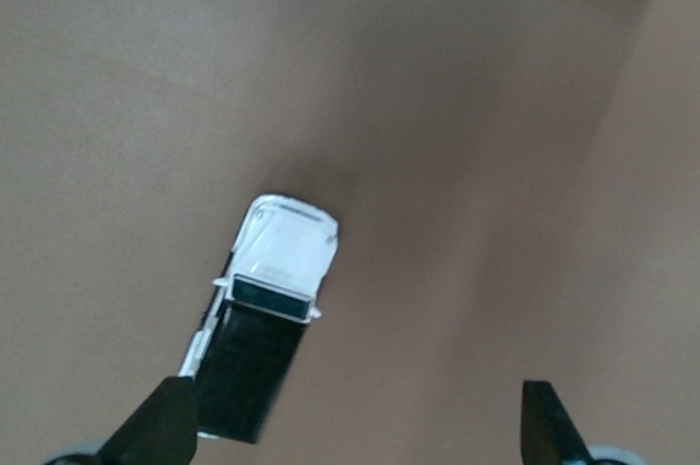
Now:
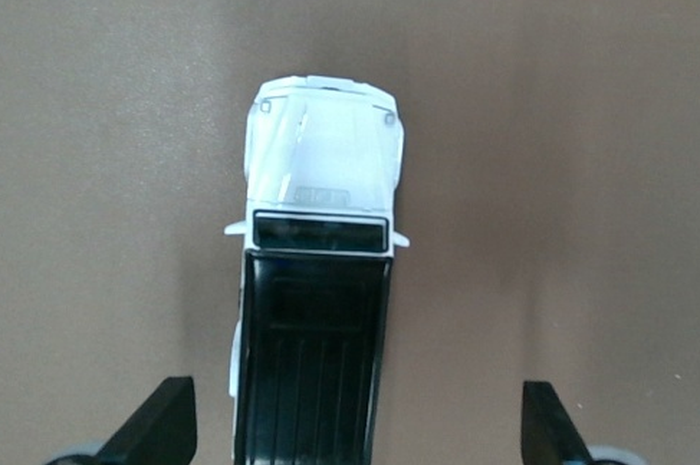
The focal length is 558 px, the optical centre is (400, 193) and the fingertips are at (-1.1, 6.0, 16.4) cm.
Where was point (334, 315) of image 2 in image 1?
[266, 348]
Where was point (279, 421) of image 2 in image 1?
[211, 402]
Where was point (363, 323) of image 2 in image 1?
[280, 357]
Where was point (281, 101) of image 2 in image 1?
[269, 213]
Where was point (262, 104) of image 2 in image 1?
[258, 212]
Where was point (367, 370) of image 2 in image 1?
[274, 384]
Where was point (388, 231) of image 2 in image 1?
[309, 306]
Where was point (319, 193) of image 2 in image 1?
[275, 273]
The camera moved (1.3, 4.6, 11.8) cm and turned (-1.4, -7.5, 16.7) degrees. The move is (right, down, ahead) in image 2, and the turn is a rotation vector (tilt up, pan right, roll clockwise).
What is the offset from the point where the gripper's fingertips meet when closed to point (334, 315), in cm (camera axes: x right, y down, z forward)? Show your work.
In image 1: (266, 348)
Lens distortion: small
With the camera's turn undone = (266, 348) rotated by (1.4, 7.5, -16.7) degrees = (388, 352)
Shift in x = 388 - 334 = 54 px
Pixels from centre = 388 - 400 = -12 px
Depth = (focal length * move right - pixels from centre * move ahead) / shift = (558 * 1.3 - (-12) * 11.8) / 54 = (725.4 - (-141.6)) / 54 = 867 / 54 = 16.1 cm
Right of the camera = (x - centre x) * depth / focal length = (334 - 400) * 16.1 / 558 = -1.9 cm
Down from the camera = (y - centre y) * depth / focal length = (315 - 193) * 16.1 / 558 = 3.5 cm
Offset = (right, down, depth) - fingertips = (-1.9, 3.5, 16.1) - (-1.1, 6.0, 16.4) = (-0.8, -2.5, -0.3) cm
Between the fingers? no
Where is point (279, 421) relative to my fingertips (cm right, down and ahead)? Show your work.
In image 1: (211, 402)
Lens distortion: small
With the camera's turn undone = (211, 402) rotated by (1.4, 7.5, -16.7) degrees = (352, 415)
Shift in x = 352 - 279 = 73 px
Pixels from centre = 352 - 400 = -48 px
Depth = (focal length * move right - pixels from centre * move ahead) / shift = (558 * 1.3 - (-48) * 11.8) / 73 = (725.4 - (-566.4)) / 73 = 1291.8 / 73 = 17.7 cm
Right of the camera = (x - centre x) * depth / focal length = (279 - 400) * 17.7 / 558 = -3.8 cm
Down from the camera = (y - centre y) * depth / focal length = (421 - 193) * 17.7 / 558 = 7.2 cm
Offset = (right, down, depth) - fingertips = (-3.8, 7.2, 17.7) - (-1.1, 6.0, 16.4) = (-2.7, 1.2, 1.3) cm
Between the fingers? maybe
